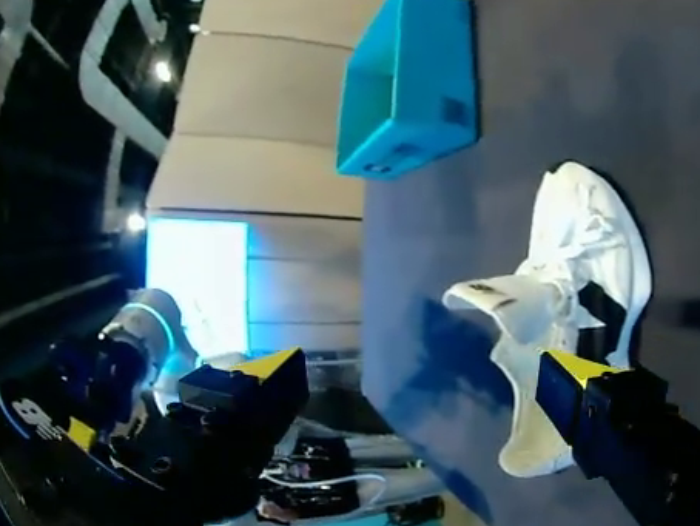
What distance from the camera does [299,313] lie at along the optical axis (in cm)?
212.4

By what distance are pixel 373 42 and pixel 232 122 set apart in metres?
1.812

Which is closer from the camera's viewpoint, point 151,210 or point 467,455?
point 467,455

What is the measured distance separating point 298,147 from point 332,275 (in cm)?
93.5

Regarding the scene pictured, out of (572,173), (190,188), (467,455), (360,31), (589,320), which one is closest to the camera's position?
(589,320)

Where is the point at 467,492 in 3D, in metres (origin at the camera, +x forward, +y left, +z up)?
(0.447, -0.180, -0.418)

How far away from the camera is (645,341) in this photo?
0.626 ft

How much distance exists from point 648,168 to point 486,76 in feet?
1.015

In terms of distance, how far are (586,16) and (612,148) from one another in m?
0.174

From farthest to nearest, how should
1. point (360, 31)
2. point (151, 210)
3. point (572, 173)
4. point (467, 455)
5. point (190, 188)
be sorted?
1. point (360, 31)
2. point (190, 188)
3. point (151, 210)
4. point (467, 455)
5. point (572, 173)

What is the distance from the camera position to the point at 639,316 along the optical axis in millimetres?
199

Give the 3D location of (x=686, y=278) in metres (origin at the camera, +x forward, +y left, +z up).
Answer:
(0.152, -0.262, -0.021)

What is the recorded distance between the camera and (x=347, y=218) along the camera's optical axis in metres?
2.074

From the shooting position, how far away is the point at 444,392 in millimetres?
535

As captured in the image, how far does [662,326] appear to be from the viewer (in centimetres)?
17.5

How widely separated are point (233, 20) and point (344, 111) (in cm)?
202.1

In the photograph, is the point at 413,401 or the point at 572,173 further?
the point at 413,401

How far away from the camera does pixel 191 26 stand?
13.057 ft

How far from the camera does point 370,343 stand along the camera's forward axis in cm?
94.6

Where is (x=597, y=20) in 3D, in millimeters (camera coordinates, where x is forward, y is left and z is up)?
(199, -252, 265)

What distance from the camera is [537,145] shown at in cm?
32.1

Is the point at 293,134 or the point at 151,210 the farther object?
the point at 293,134

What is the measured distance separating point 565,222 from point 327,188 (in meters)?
1.965
